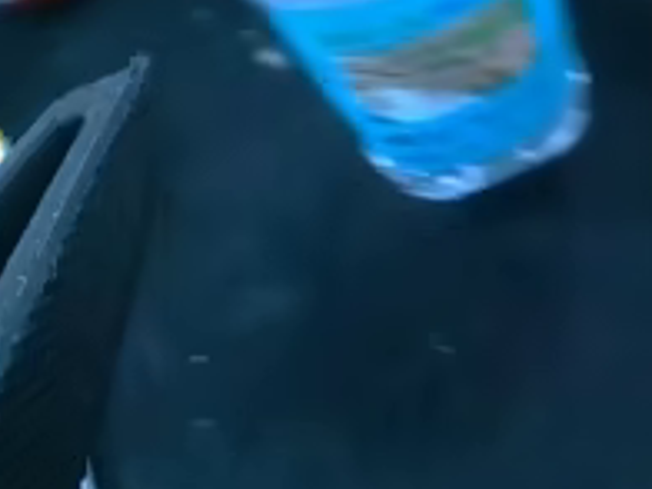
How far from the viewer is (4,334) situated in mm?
91

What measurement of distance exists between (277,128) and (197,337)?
6.2cm

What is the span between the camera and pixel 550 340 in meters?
0.265

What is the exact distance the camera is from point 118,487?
29.1 centimetres

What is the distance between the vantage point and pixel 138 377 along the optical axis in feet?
0.981

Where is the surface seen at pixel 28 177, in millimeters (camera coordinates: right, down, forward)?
(-27, -6, 106)

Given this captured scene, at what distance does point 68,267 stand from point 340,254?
0.191 m

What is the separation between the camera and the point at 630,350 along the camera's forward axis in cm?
25.8

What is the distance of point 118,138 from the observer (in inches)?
4.47

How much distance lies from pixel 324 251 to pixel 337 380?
0.035 meters

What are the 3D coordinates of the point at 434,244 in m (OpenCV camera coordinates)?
(0.029, 0.000, 0.283)

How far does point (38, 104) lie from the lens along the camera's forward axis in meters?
0.337

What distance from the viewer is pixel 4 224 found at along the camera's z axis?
0.102 metres

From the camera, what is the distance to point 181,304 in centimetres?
30.2

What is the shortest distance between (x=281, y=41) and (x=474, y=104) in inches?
3.91

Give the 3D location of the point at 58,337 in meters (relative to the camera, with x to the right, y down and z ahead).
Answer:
(-0.023, 0.008, 0.099)

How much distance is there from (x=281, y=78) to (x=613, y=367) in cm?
12.6
